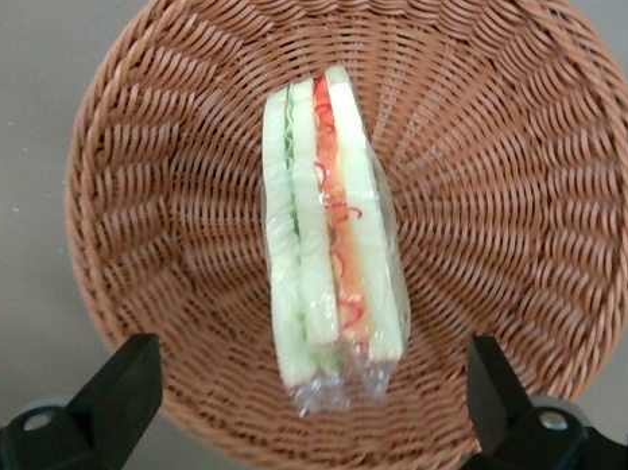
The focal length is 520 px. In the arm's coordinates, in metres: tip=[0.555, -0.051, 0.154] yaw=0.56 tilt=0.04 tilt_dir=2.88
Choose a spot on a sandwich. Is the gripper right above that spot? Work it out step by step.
Sandwich: pixel (330, 239)
Spot straight below the gripper: (326, 300)
Offset right in the picture ≈ 0.001 m
Offset up in the picture ≈ 0.020 m
Picture right, in the arm's axes = (cos(yaw), sin(yaw)) = (cos(0.56), sin(0.56)) = (0.847, 0.531)
Picture up, in the arm's axes = (-sin(yaw), cos(yaw)) = (-0.531, 0.847)
Move = offset right × picture right + offset up × picture up = 0.001 × (0.847, 0.531) + 0.020 × (-0.531, 0.847) = (-0.010, 0.017) m
Target = tip + move = (0.555, -0.051) + (-0.010, 0.017) = (0.545, -0.034) m
Distance to move = √((-0.010)² + 0.017²) = 0.01972 m
Lined up (within 0.02 m)? 0.01972 < 0.02, so yes
